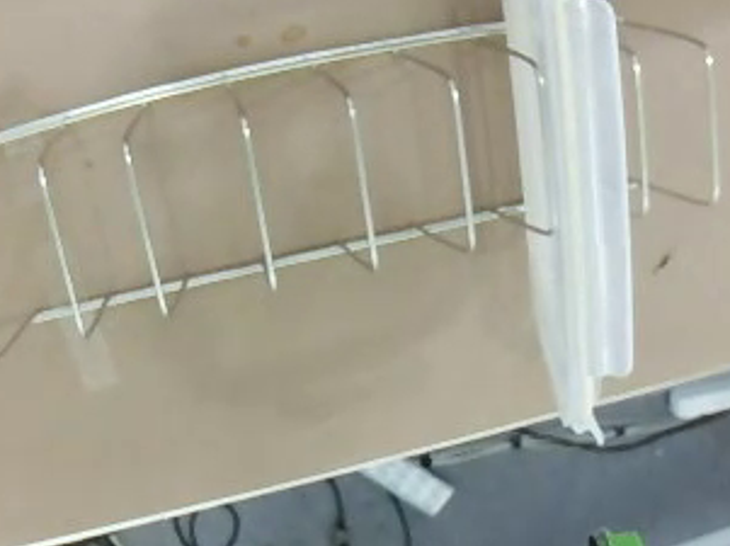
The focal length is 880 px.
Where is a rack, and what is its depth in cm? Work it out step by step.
Position in the image: (406, 52)
Endpoints: (224, 71), (273, 287)
Apparent size = √((273 − 224)² + (287 − 71)²) = 221 px
Physical size ≈ 10.6 cm
Depth = focal length × physical size / apparent size = 880 × 10.6 / 221 = 42.2 cm
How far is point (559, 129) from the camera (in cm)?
28.7
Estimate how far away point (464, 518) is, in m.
1.684
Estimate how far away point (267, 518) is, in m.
1.641
